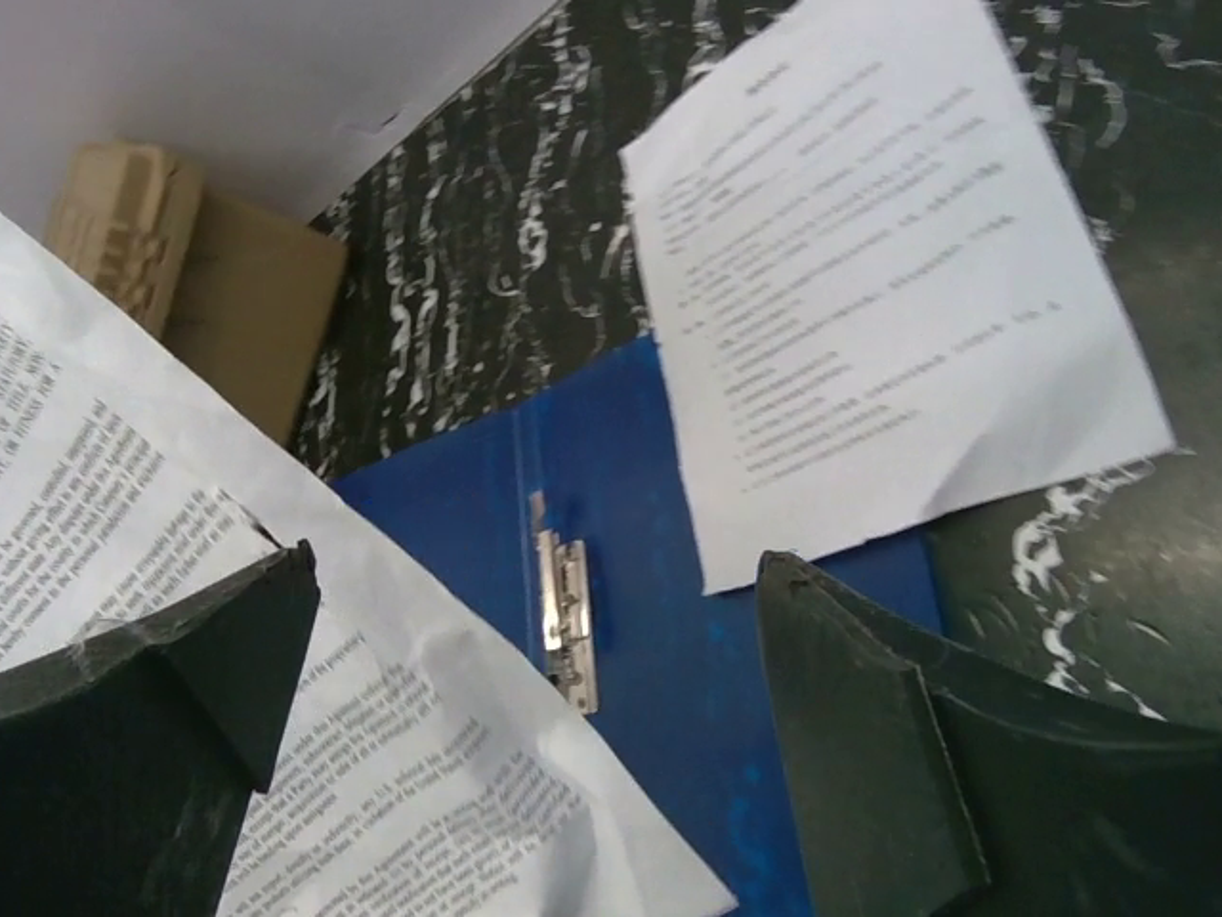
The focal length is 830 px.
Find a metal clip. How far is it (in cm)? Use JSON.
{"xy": [562, 558], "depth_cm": 50.1}
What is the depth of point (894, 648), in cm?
9.4
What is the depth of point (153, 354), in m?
0.18
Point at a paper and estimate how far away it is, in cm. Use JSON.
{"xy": [905, 371], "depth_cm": 36.2}
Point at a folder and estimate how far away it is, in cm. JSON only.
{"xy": [579, 447], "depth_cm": 51.2}
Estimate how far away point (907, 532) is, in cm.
35.2
